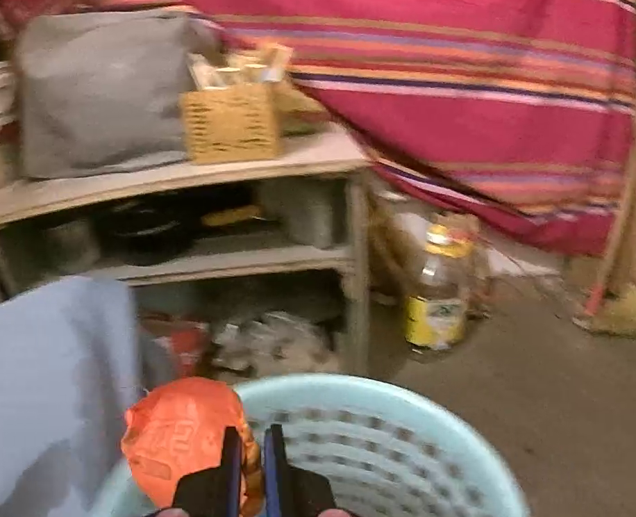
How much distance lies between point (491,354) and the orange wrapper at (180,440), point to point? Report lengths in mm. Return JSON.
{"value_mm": 1086}
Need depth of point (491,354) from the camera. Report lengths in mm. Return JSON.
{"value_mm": 1064}
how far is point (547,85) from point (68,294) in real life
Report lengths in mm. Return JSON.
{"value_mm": 1193}
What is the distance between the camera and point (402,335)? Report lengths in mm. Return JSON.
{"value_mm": 1117}
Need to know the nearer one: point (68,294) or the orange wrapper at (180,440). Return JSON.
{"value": "orange wrapper at (180,440)"}
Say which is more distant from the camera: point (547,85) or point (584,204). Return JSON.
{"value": "point (584,204)"}
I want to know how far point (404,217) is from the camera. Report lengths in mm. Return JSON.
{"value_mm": 1210}
